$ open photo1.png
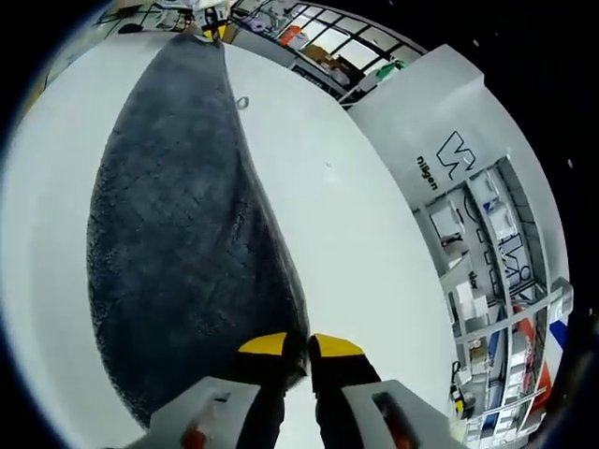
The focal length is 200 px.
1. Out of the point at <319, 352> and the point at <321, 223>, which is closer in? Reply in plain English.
Checking the point at <319, 352> against the point at <321, 223>, the one with less depth is the point at <319, 352>.
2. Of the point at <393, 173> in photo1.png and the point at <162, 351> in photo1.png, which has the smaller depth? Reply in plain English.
Between the point at <162, 351> in photo1.png and the point at <393, 173> in photo1.png, the nearer to the camera turns out to be the point at <162, 351> in photo1.png.
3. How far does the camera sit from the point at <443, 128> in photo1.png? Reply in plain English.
Relative to the camera, the point at <443, 128> in photo1.png sits at a depth of 162.0 cm.
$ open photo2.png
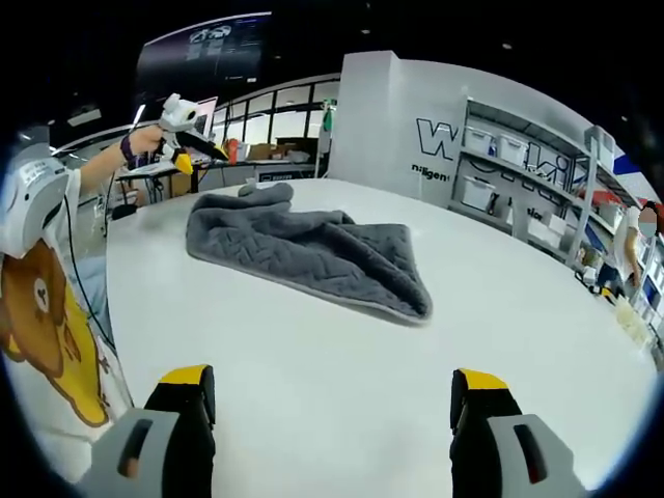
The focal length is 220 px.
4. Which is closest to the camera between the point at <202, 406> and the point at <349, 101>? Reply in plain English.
In the comparison between the point at <202, 406> and the point at <349, 101>, the closer to the camera is the point at <202, 406>.
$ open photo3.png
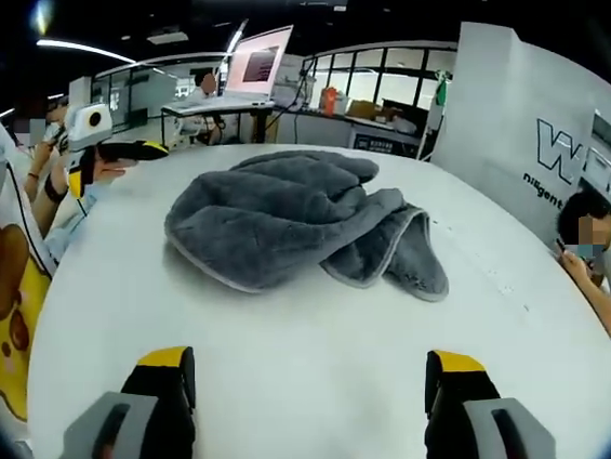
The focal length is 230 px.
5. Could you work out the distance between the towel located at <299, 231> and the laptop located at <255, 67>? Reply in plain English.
The towel located at <299, 231> and the laptop located at <255, 67> are 66.5 cm apart.
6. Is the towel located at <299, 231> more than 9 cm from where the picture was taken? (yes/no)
yes
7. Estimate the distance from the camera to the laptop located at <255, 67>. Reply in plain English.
The estimated depth of the laptop located at <255, 67> from the camera is 56.7 cm.
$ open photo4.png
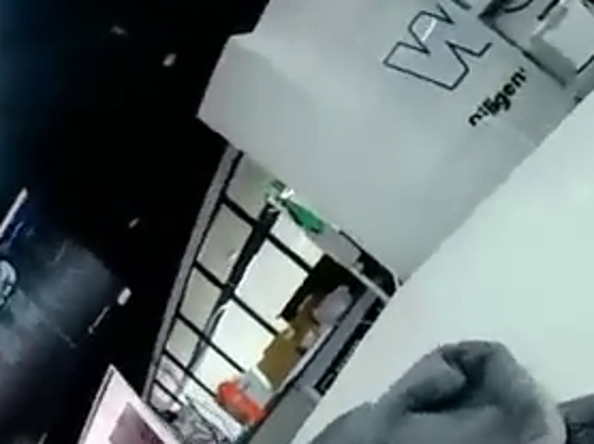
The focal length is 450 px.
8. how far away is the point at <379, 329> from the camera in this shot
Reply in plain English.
In this image, the depth of the point at <379, 329> is roughly 103.1 cm.
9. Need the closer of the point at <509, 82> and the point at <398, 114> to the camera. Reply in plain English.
Between the point at <509, 82> and the point at <398, 114>, the one more in the foreground is the point at <509, 82>.
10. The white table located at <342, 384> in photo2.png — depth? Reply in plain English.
The range from the camera to the white table located at <342, 384> in photo2.png is 15.1 cm.
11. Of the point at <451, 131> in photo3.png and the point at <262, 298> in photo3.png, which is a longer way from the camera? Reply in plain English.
Given the point at <451, 131> in photo3.png and the point at <262, 298> in photo3.png, the farther one from the lens is the point at <451, 131> in photo3.png.
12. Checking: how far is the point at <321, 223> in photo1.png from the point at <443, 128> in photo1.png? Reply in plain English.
Between the point at <321, 223> in photo1.png and the point at <443, 128> in photo1.png, the distance is 252.0 cm.
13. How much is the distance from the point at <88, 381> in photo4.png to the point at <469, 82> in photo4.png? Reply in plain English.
As the crow flies, the point at <88, 381> in photo4.png to the point at <469, 82> in photo4.png is 270.0 cm.
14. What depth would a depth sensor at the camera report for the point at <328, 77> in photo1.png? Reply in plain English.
Relative to the camera, the point at <328, 77> in photo1.png sits at a depth of 173.8 cm.
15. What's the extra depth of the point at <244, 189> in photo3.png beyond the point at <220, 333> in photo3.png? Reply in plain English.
The range offset of the point at <244, 189> in photo3.png beyond the point at <220, 333> in photo3.png is 4.0 cm.
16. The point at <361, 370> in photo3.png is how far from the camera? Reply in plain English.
Judging by eye, the point at <361, 370> in photo3.png is 14.3 cm from the camera.
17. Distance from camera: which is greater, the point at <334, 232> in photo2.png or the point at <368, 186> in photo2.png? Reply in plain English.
Of the pair the point at <334, 232> in photo2.png and the point at <368, 186> in photo2.png, the one farther out is the point at <368, 186> in photo2.png.
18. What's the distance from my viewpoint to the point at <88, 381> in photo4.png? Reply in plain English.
The point at <88, 381> in photo4.png sits 82.2 cm from the camera.
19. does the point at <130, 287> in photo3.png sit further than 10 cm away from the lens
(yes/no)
yes
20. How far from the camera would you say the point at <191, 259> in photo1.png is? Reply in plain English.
The depth of the point at <191, 259> in photo1.png is 12.4 cm.
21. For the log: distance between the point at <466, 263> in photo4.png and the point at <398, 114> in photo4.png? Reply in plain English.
Straight-line distance, the point at <466, 263> in photo4.png to the point at <398, 114> in photo4.png: 240.8 cm.
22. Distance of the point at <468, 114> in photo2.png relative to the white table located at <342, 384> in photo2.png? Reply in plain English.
A straight line from the white table located at <342, 384> in photo2.png to the point at <468, 114> in photo2.png would be 306.7 cm long.
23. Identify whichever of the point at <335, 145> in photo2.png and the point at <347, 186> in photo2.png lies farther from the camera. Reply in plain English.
Out of the point at <335, 145> in photo2.png and the point at <347, 186> in photo2.png, the one further from the camera is the point at <335, 145> in photo2.png.
